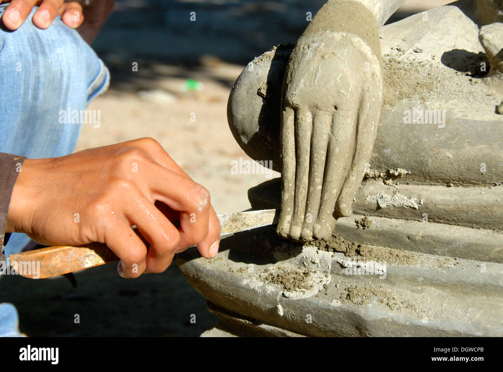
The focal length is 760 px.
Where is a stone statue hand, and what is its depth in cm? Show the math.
Pixel: (327, 129)
Edges: (308, 240), (342, 33)
Span in the image = sqrt((342 - 308)**2 + (240 - 33)**2) = 210 px
Physical span ~ 14.6 cm
Depth = focal length * physical span / span in the image = 760 * 14.6 / 210 = 52.8 cm
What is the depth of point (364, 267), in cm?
57.6
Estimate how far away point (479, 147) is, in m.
0.537
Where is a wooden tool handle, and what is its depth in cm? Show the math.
Pixel: (60, 260)
Edges: (7, 268), (114, 254)
Span in the image = sqrt((114 - 7)**2 + (268 - 254)**2) = 108 px
Physical span ~ 7.2 cm
Depth = focal length * physical span / span in the image = 760 * 7.2 / 108 = 50.7 cm
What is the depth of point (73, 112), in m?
0.761
